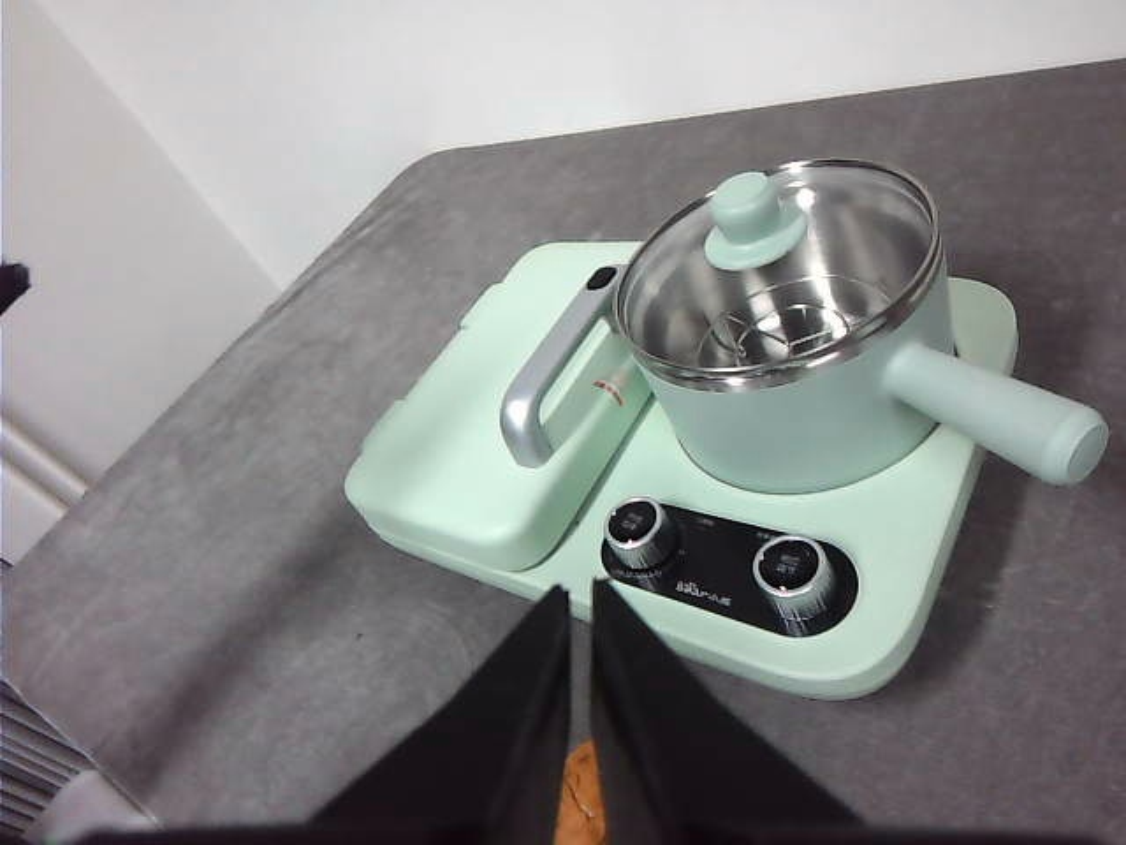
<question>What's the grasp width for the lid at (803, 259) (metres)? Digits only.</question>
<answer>0.09</answer>
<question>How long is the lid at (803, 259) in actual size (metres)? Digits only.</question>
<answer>0.15</answer>
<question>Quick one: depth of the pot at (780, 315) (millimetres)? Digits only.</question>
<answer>402</answer>
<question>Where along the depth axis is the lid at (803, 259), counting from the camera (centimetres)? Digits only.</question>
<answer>39</answer>
